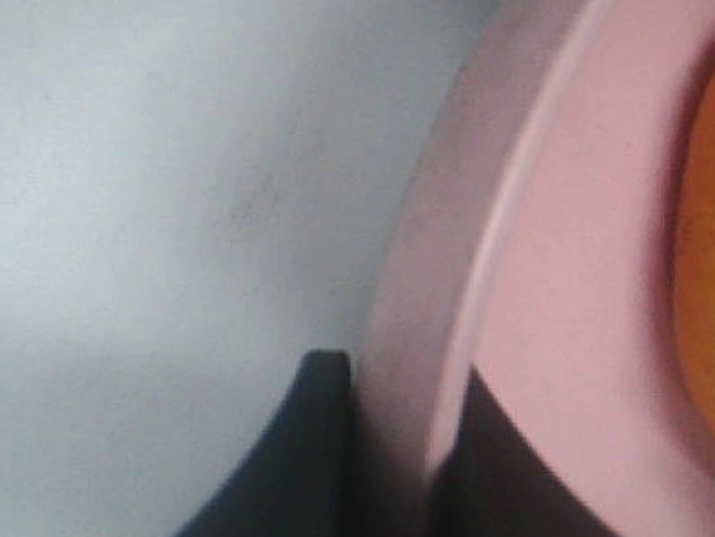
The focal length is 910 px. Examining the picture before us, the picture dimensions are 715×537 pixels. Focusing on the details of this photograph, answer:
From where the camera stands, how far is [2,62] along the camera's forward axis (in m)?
0.181

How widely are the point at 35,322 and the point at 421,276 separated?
12.8 cm

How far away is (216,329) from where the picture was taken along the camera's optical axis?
0.226 m

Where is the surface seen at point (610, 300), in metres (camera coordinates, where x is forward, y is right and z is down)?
(0.147, 0.041, 0.005)

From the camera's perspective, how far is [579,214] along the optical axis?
0.459ft

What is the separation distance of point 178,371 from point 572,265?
0.377ft

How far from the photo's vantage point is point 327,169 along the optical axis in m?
0.232

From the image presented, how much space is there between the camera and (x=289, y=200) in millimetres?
228

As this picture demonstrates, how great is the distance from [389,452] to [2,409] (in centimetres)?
13.2

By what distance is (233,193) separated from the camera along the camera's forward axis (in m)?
0.218

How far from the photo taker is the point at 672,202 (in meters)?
0.154

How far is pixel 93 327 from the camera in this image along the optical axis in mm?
207

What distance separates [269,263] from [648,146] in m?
0.109

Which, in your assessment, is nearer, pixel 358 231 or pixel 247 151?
pixel 247 151

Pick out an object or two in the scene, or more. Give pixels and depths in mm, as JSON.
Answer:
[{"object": "flat pink plate", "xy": [594, 234], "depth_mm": 143}]

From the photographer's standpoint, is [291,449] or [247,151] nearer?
[291,449]

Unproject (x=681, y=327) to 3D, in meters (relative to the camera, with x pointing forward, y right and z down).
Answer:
(0.150, 0.053, 0.010)

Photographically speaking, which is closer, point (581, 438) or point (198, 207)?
point (581, 438)
